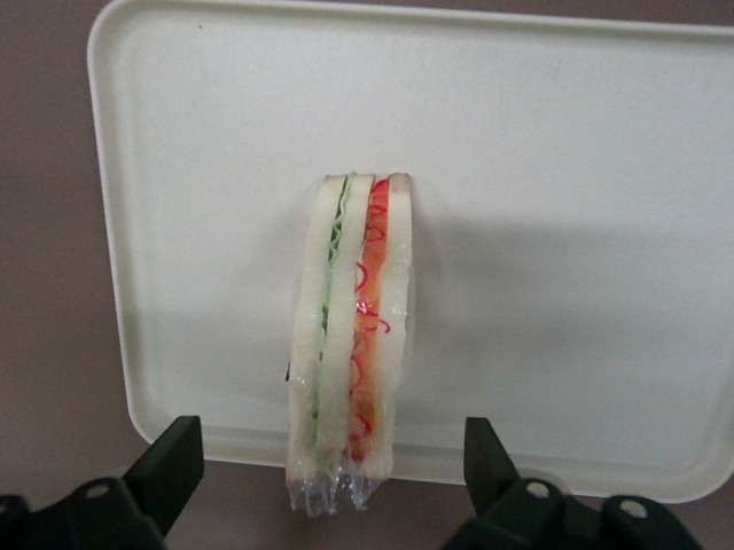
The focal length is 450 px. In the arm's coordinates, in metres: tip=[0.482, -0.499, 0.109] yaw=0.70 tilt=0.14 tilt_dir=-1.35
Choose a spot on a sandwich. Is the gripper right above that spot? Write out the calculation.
Sandwich: at (350, 332)
Spot straight below the gripper: (341, 402)
Offset right in the image ~ 0.003 m
Offset up in the image ~ 0.022 m
Image right, in the arm's axes = (cos(yaw), sin(yaw)) = (cos(0.70), sin(0.70)) = (0.765, 0.644)
Image up, in the arm's axes = (-sin(yaw), cos(yaw)) = (-0.644, 0.765)
Move = offset right * image right + offset up * image up = 0.003 * (0.765, 0.644) + 0.022 * (-0.644, 0.765) = (-0.012, 0.019) m
Target = tip + move = (0.482, -0.499) + (-0.012, 0.019) = (0.470, -0.480) m
Distance to move = sqrt((-0.012)**2 + 0.019**2) = 0.022 m
Lined up (within 0.02 m)? 0.022 >= 0.02, so no
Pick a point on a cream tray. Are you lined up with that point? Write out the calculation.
Cream tray: at (551, 160)
Spot straight below the gripper: (341, 402)
Offset right in the image ~ 0.102 m
Offset up in the image ~ 0.089 m
Image right, in the arm's axes = (cos(yaw), sin(yaw)) = (cos(0.70), sin(0.70)) = (0.765, 0.644)
Image up, in the arm's axes = (-sin(yaw), cos(yaw)) = (-0.644, 0.765)
Move = offset right * image right + offset up * image up = 0.102 * (0.765, 0.644) + 0.089 * (-0.644, 0.765) = (0.021, 0.134) m
Target = tip + move = (0.482, -0.499) + (0.021, 0.134) = (0.503, -0.365) m
Distance to move = sqrt(0.021**2 + 0.134**2) = 0.136 m
Lined up (within 0.02 m)? 0.136 >= 0.02, so no
